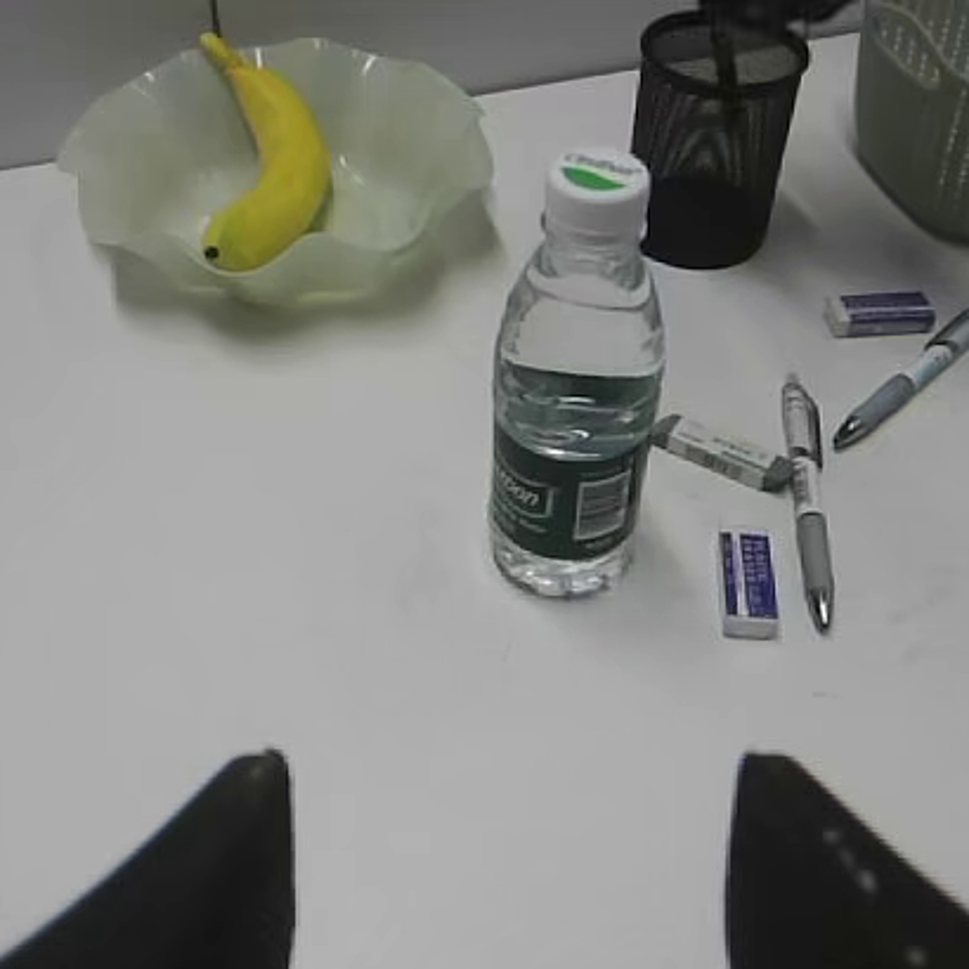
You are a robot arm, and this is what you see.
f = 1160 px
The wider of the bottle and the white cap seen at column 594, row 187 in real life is the bottle.
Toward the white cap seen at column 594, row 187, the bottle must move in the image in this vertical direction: up.
